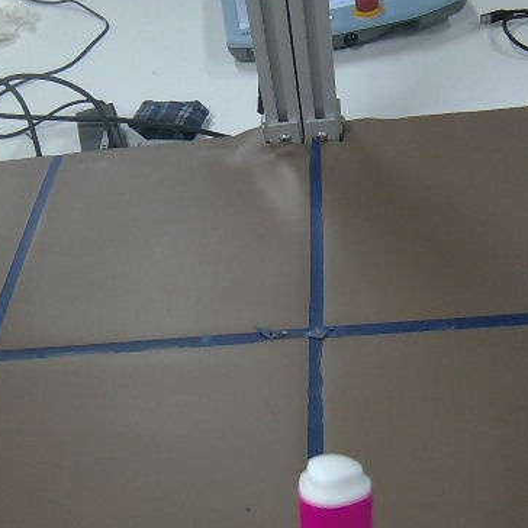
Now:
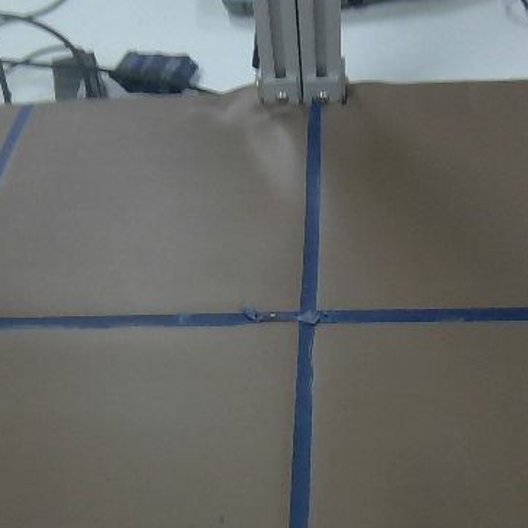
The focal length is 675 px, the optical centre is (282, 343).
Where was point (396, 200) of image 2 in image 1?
[391, 225]
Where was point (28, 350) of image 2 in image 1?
[71, 373]
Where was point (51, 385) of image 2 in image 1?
[93, 402]
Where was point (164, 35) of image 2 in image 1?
[176, 85]
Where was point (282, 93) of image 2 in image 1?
[285, 135]
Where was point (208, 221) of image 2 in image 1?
[224, 252]
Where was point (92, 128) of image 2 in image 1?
[116, 175]
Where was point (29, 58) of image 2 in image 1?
[56, 113]
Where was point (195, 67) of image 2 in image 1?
[206, 112]
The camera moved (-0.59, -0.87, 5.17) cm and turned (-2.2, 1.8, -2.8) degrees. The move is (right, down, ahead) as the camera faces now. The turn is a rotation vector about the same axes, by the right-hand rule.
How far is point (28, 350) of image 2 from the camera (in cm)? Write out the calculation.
Same point in image 1: (71, 373)
Lens distortion: small
With the camera's turn undone = (71, 373) rotated by (2.2, -1.8, 2.8) degrees = (47, 336)
Parallax in x = 47 - 28 = 19 px
Pixels from centre = 47 - 282 = -235 px
Depth = (focal length * move right - pixels from centre * move ahead) / parallax = (675 * (-0.59) - (-235) * 5.17) / 19 = (-398.25 - (-1214.95)) / 19 = 816.7 / 19 = 43.0 cm
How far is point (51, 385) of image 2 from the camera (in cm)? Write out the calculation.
Same point in image 1: (93, 402)
Lens distortion: small
With the camera's turn undone = (93, 402) rotated by (2.2, -1.8, 2.8) degrees = (68, 367)
Parallax in y = 367 - 385 = -18 px
Pixels from centre = 367 - 343 = 24 px
Depth = (focal length * move down - pixels from centre * move ahead) / parallax = (675 * (-0.87) - 24 * 5.17) / (-18) = (-587.25 - 124.08) / (-18) = -711.33 / (-18) = 39.5 cm
